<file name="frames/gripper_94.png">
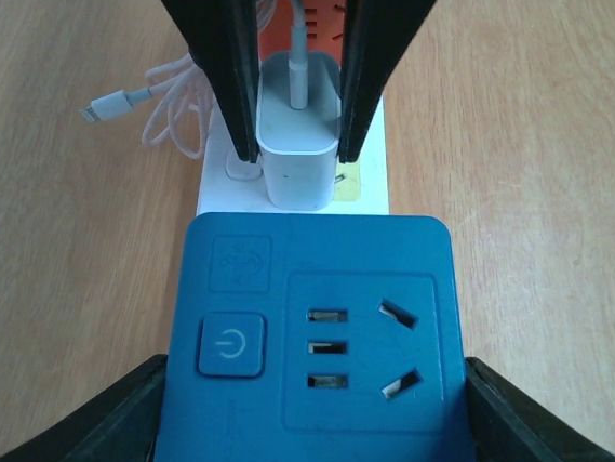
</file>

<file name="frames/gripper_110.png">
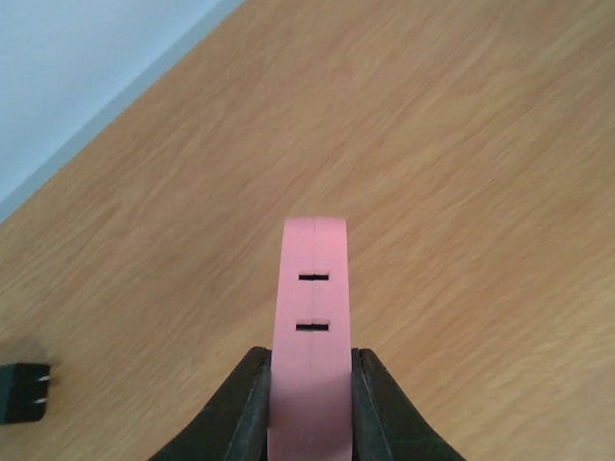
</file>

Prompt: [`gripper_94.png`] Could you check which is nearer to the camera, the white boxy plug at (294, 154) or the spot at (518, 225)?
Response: The white boxy plug at (294, 154)

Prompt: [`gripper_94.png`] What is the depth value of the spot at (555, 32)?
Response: 9.7 inches

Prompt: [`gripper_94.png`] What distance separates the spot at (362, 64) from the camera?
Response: 4.2 inches

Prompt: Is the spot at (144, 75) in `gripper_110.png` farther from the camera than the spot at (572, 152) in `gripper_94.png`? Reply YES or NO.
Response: YES

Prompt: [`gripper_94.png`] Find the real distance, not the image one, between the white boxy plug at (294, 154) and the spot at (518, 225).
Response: 4.9 inches

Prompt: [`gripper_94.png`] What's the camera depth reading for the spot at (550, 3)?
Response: 10.0 inches

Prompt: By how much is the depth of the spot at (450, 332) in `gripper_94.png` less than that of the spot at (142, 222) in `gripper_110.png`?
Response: 7.7 inches

